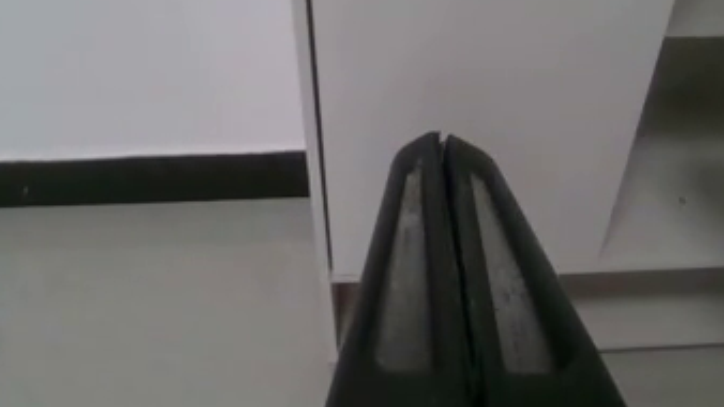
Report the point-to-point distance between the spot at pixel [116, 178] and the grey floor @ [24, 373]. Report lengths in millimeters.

From the spot at pixel [116, 178] to the grey floor @ [24, 373] it is 279 millimetres.

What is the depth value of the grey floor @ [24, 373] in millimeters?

The distance from the camera to the grey floor @ [24, 373] is 816 millimetres.

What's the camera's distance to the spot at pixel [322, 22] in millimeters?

The image puts the spot at pixel [322, 22] at a depth of 518 millimetres.

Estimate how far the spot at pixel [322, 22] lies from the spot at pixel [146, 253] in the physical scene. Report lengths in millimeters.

The distance separating the spot at pixel [146, 253] and the spot at pixel [322, 22] is roughly 523 millimetres.

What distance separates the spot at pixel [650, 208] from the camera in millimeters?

Along the camera's viewing axis, the spot at pixel [650, 208] is 779 millimetres out.

